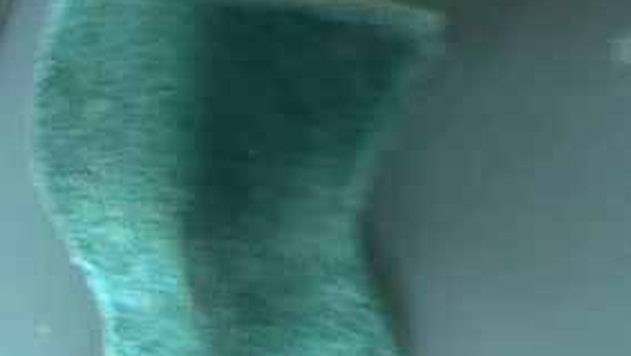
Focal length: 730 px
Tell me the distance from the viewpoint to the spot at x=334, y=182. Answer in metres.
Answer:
roughly 0.133 m
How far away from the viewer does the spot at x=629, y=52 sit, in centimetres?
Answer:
roughly 14.9 cm
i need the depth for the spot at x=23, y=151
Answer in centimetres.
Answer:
roughly 15.0 cm
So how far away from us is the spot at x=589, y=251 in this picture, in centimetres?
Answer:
roughly 15.8 cm
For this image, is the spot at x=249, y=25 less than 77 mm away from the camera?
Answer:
no
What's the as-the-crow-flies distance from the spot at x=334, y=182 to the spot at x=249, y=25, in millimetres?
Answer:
roughly 32 mm
